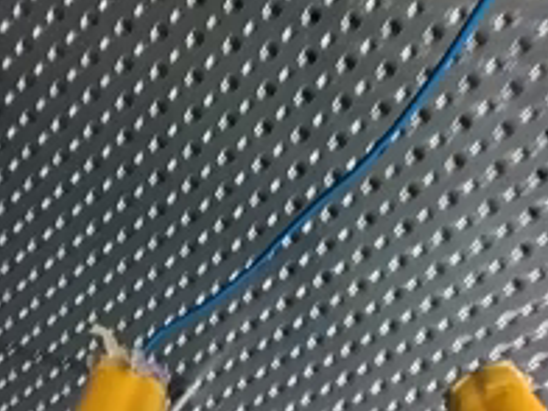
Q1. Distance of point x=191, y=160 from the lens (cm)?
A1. Somewhere near 46.0 cm.

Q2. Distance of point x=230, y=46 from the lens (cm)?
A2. Somewhere near 43.3 cm.

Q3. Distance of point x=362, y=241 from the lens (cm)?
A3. Somewhere near 44.3 cm.

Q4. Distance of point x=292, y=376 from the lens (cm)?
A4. Somewhere near 48.7 cm.

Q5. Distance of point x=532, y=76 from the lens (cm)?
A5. Somewhere near 38.9 cm.

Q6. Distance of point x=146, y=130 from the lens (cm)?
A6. Somewhere near 46.3 cm.

